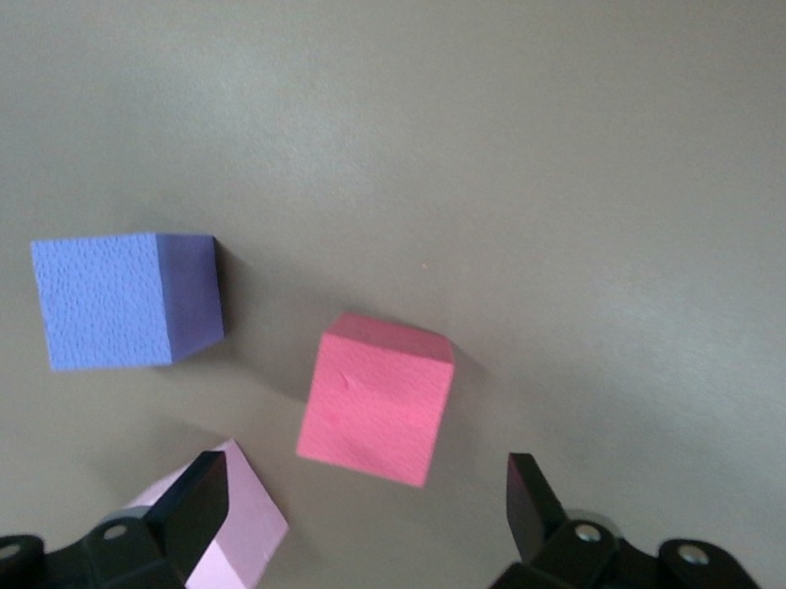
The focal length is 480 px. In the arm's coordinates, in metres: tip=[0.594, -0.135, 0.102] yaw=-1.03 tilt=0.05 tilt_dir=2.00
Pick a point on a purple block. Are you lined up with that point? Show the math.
Purple block: pixel (127, 300)
Where the gripper would land: (380, 427)
Gap right in the picture ≈ -0.114 m
Gap up in the picture ≈ 0.060 m
Picture right, in the arm's axes = (cos(yaw), sin(yaw)) = (cos(-1.03), sin(-1.03)) = (0.515, -0.857)
Picture up, in the arm's axes = (-sin(yaw), cos(yaw)) = (0.857, 0.515)
Move = gap right × picture right + gap up × picture up = -0.114 × (0.515, -0.857) + 0.060 × (0.857, 0.515) = (-0.007, 0.129) m
Goal = tip + move = (0.594, -0.135) + (-0.007, 0.129) = (0.587, -0.006) m
Length of the move = √((-0.007)² + 0.129²) = 0.129 m
Lined up (within 0.02 m)? 0.129 ≥ 0.02, so no
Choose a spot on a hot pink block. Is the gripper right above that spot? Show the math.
Hot pink block: pixel (383, 374)
Where the gripper would land: (380, 427)
Gap right in the picture ≈ 0.002 m
Gap up in the picture ≈ 0.025 m
Picture right, in the arm's axes = (cos(yaw), sin(yaw)) = (cos(-1.03), sin(-1.03)) = (0.515, -0.857)
Picture up, in the arm's axes = (-sin(yaw), cos(yaw)) = (0.857, 0.515)
Move = gap right × picture right + gap up × picture up = 0.002 × (0.515, -0.857) + 0.025 × (0.857, 0.515) = (0.022, 0.011) m
Goal = tip + move = (0.594, -0.135) + (0.022, 0.011) = (0.616, -0.124) m
Length of the move = √(0.022² + 0.011²) = 0.025 m
Lined up (within 0.02 m)? 0.025 ≥ 0.02, so no
